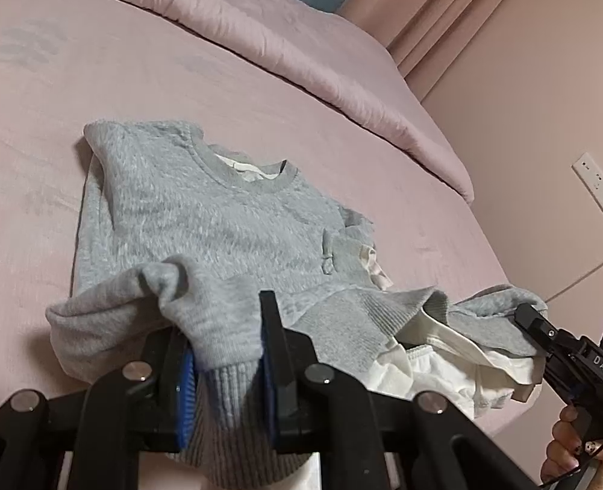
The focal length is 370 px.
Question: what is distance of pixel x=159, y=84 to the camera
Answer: about 0.41 metres

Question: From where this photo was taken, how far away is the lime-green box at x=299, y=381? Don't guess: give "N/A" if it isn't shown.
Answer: N/A

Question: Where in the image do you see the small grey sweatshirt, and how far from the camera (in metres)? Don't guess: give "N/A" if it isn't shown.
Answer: x=208, y=225, 0.27 metres

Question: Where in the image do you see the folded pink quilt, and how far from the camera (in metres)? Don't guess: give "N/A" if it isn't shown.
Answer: x=232, y=8, 0.59 metres

